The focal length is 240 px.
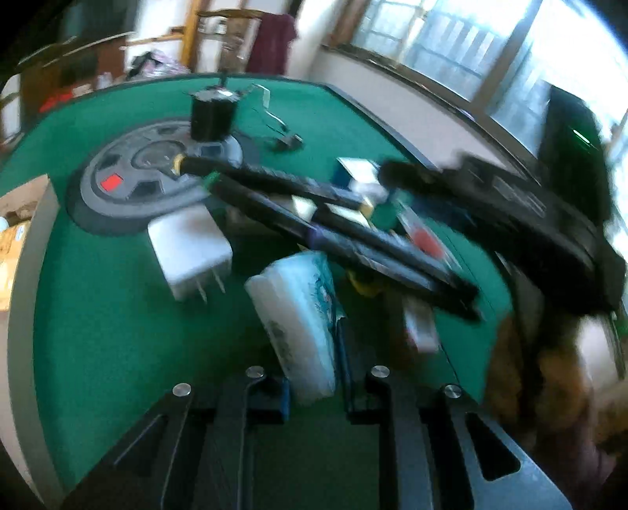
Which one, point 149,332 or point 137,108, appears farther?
point 137,108

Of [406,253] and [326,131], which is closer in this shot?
[406,253]

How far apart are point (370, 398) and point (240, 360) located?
0.270 feet

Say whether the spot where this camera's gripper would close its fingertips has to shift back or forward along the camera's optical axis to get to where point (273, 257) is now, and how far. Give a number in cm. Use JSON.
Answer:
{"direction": "forward", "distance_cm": 4.1}

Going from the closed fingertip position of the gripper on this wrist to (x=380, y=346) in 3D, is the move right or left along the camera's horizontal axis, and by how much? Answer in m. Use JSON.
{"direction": "right", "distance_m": 0.045}

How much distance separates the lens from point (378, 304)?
176mm

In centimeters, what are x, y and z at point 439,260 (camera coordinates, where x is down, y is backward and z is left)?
(-0.4, -16.2, -9.2)

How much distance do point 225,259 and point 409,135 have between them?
124.7 cm

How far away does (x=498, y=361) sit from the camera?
10.4 cm

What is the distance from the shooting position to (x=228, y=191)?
0.13m

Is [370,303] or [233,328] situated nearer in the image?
[233,328]

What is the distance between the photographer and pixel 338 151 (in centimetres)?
30.1

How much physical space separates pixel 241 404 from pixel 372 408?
0.135 feet

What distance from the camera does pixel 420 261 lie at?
0.15 meters

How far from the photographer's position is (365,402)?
2.70 inches

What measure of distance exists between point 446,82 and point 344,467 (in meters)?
1.51

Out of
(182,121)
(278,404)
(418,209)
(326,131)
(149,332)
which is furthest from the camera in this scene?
(326,131)

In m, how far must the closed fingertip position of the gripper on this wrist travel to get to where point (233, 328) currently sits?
0.05

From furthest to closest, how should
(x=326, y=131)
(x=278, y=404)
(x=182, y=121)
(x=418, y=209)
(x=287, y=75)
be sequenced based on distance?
1. (x=287, y=75)
2. (x=326, y=131)
3. (x=182, y=121)
4. (x=418, y=209)
5. (x=278, y=404)

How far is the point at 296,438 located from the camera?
0.355 feet

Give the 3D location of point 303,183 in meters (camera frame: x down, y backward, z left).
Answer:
(-0.056, -0.155, 0.008)

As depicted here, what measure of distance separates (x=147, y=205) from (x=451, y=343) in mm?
283

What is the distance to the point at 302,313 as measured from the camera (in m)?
0.09

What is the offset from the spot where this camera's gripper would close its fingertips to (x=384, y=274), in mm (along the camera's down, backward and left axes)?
(-29, -12, -43)

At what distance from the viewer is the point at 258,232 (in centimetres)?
17.5

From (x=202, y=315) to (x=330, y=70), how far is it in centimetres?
189.5

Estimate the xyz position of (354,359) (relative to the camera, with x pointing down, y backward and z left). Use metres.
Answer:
(0.036, -0.088, -0.015)
